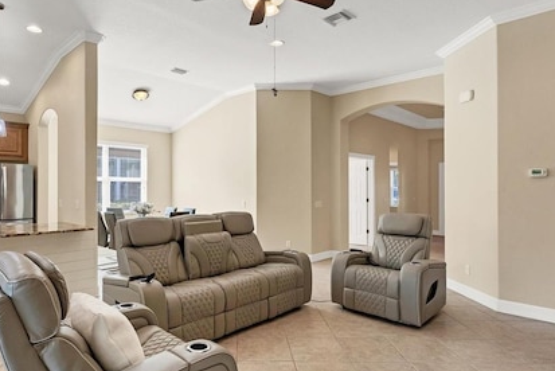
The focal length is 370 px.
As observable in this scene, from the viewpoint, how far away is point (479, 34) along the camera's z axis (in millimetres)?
4432

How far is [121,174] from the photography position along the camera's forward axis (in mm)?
7799

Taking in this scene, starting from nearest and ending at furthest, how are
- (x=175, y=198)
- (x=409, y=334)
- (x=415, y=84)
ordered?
(x=409, y=334)
(x=415, y=84)
(x=175, y=198)

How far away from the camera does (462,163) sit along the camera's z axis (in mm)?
4722

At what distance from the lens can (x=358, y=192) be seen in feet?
28.6

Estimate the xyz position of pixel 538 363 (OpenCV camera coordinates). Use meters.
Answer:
(1.91, 1.33, 3.05)

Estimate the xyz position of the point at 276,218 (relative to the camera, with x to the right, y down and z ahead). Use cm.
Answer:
(-6, 57, 643)

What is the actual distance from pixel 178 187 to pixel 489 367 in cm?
662

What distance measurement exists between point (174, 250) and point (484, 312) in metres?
3.25

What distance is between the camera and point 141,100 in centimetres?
677

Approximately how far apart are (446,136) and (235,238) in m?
3.02

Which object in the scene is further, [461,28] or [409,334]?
[461,28]

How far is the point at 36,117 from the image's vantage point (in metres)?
5.30

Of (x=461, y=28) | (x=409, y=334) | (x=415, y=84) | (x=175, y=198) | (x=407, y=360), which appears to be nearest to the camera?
(x=407, y=360)

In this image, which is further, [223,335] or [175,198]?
[175,198]

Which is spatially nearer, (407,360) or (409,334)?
(407,360)

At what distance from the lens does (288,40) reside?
179 inches

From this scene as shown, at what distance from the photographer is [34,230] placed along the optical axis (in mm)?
3478

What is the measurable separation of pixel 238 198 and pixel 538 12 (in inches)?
183

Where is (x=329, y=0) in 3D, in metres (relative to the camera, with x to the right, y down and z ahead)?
(0.37, -1.37, 2.82)

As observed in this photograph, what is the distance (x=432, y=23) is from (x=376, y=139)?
4547 mm

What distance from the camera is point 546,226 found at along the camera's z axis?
12.9 feet

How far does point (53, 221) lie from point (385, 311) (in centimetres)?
448
